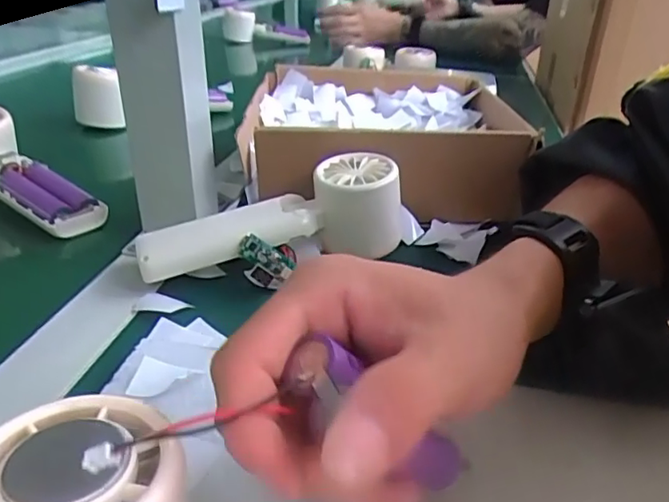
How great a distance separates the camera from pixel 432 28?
4.058 ft

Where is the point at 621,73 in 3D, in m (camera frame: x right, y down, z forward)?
(0.341, -0.210, 0.662)

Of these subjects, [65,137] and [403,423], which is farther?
[65,137]

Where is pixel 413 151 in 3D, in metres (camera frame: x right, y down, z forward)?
(0.055, -0.068, 0.395)

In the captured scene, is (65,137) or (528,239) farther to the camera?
(65,137)

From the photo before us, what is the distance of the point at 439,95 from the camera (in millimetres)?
568

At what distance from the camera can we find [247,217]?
0.365m

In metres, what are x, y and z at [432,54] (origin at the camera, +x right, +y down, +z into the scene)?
(0.137, -0.273, 0.803)

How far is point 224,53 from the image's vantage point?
1.128 m

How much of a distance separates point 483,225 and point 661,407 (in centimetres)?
18.7

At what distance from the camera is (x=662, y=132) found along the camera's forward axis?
0.996 ft

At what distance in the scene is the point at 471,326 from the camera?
0.171 metres

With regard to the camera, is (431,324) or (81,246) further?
(81,246)

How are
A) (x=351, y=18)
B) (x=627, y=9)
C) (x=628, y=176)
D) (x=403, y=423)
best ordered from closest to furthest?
(x=403, y=423), (x=628, y=176), (x=627, y=9), (x=351, y=18)

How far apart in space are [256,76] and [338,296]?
43.74 inches

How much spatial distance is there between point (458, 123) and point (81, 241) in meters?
0.327

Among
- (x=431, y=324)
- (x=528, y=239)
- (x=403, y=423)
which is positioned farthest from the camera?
(x=528, y=239)

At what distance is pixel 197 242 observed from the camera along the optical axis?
0.353m

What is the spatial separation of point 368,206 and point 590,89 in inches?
16.49

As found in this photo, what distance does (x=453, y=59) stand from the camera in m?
1.008

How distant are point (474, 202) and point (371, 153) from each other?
3.98 inches

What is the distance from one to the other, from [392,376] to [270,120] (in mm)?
401

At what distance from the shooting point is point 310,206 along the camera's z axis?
36.9 centimetres
